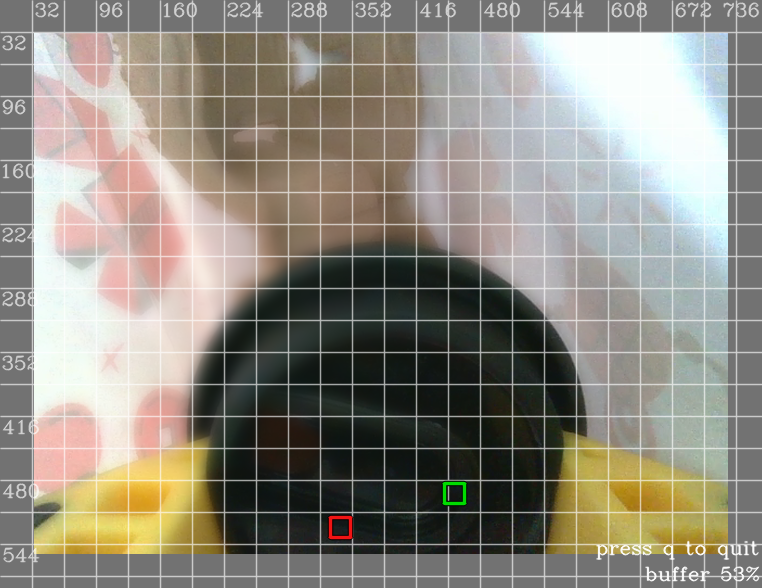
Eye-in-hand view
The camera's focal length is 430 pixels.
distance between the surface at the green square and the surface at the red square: 2.2 centimetres
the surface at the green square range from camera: 8.0 centimetres
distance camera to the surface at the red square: 7.9 centimetres
